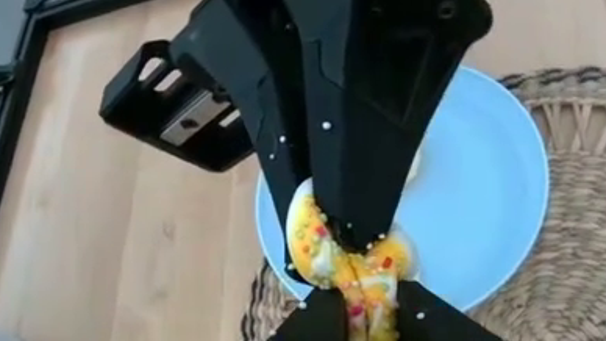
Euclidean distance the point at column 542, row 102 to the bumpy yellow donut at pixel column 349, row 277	276 millimetres
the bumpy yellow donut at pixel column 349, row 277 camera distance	101 millimetres
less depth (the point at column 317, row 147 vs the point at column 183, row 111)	the point at column 317, row 147
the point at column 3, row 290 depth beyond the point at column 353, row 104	318 millimetres
